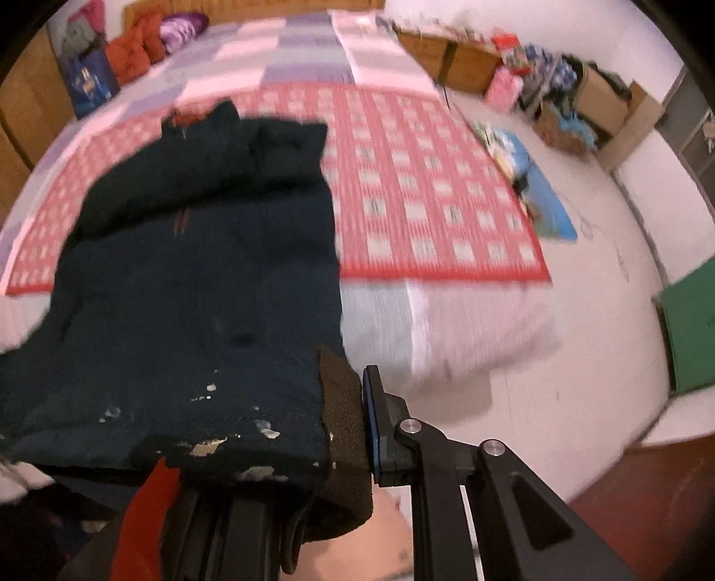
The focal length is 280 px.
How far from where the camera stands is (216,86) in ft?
2.096

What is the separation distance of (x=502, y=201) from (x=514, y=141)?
68.6 centimetres

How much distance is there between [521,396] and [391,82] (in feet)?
3.720

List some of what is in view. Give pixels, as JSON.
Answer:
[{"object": "brown ribbed hem", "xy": [344, 402]}, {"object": "green panel", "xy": [690, 322]}]

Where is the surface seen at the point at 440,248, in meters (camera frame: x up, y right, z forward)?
(0.085, 0.147, 0.436)

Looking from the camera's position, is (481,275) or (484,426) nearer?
(481,275)

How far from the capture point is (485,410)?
0.720 meters

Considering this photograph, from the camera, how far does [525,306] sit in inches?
16.45

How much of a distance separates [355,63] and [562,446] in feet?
5.332

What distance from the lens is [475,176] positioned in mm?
531

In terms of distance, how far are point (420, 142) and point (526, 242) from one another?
0.328m

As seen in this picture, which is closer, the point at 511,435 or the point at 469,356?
the point at 469,356

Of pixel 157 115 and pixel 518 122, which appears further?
pixel 518 122

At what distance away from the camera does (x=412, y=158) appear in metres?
0.519

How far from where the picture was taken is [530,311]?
16.42 inches

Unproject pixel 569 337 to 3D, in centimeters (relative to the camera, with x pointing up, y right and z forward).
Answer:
(-15.0, 87.1, 84.1)

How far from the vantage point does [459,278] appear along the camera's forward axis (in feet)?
1.371

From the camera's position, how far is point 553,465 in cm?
65.1
